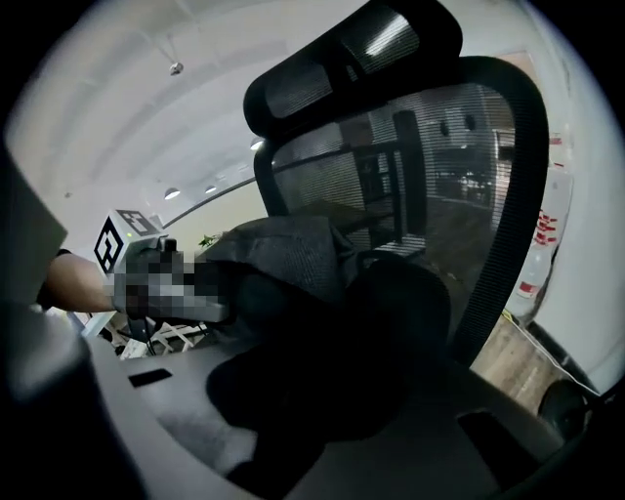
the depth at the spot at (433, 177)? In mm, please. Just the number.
150
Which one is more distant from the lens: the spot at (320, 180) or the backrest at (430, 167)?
spot at (320, 180)
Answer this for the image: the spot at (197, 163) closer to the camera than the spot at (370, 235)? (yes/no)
no
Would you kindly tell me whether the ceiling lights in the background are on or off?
The ceiling lights appear to be on.
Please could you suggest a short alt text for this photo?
Black mesh office chair and an arm beside a marker cube
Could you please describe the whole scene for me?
This is a dim, wide-angle indoor view dominated by a black mesh office chair with a headrest. On the left, an arm reaches in beside a cube with a black-and-white marker pattern, near some dark grey fabric, and part of that area is pixelated. Clear bottles with red labels stand by the wall on the right, above a wood-look floor.
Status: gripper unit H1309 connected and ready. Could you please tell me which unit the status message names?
H1309
